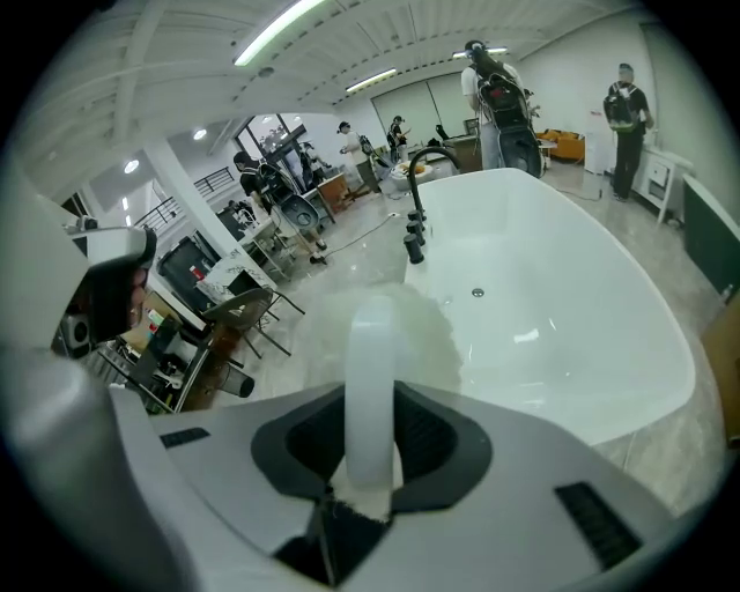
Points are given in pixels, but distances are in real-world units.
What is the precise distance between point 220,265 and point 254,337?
0.837 m

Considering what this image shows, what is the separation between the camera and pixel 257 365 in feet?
4.455

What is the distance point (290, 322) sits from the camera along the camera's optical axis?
159.9 centimetres

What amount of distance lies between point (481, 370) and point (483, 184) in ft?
3.810

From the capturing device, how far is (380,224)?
2.294m

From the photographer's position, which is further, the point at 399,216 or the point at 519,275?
the point at 399,216

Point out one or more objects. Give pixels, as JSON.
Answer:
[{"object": "white handle", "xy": [370, 382]}, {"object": "tub", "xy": [542, 312]}]

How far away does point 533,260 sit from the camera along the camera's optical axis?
768mm

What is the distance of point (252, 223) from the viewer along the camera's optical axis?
2199 mm

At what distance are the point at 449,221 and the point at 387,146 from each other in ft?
17.272

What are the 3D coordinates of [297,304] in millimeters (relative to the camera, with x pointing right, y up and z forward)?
(-803, -71, 1762)

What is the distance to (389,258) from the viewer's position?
1645mm

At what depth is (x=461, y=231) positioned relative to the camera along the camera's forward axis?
1187 millimetres

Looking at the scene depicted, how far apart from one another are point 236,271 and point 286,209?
0.942 m

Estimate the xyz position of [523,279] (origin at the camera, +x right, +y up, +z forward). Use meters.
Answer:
(0.823, 0.103, 0.786)

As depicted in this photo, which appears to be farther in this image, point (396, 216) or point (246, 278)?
point (396, 216)

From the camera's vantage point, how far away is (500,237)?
3.461 ft
